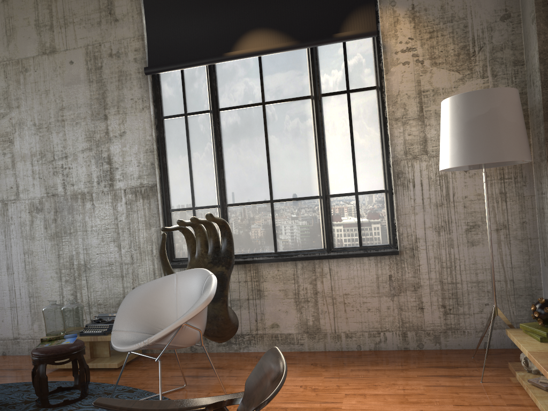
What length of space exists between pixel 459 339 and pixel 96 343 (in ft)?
12.1

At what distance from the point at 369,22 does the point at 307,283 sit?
2647 mm

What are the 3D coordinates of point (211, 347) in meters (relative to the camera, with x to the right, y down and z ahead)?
(-0.67, 1.36, 5.12)

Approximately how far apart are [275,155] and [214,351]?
2.20 metres

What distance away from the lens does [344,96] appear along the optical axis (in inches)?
190

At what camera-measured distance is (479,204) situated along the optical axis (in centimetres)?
444

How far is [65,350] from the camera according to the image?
154 inches

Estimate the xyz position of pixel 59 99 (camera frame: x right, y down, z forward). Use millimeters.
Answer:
(-2482, -1398, 5480)

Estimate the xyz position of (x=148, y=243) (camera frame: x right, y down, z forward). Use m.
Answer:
(-1.39, 0.25, 5.26)

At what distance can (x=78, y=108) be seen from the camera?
5.42 m

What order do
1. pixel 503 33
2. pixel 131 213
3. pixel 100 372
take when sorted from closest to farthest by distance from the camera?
pixel 503 33 → pixel 100 372 → pixel 131 213

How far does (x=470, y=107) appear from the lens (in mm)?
3637

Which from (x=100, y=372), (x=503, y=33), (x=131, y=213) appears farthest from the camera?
(x=131, y=213)

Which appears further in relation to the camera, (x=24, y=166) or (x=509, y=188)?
(x=24, y=166)

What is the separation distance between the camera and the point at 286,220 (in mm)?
4994

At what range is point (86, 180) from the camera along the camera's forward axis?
5.42 m

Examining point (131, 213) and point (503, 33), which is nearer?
point (503, 33)

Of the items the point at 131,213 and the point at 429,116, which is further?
the point at 131,213

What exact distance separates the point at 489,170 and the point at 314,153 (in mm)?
1670

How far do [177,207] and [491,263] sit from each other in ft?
10.6

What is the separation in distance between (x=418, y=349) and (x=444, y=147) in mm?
2001

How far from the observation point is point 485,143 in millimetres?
3572

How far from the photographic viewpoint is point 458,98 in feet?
12.1
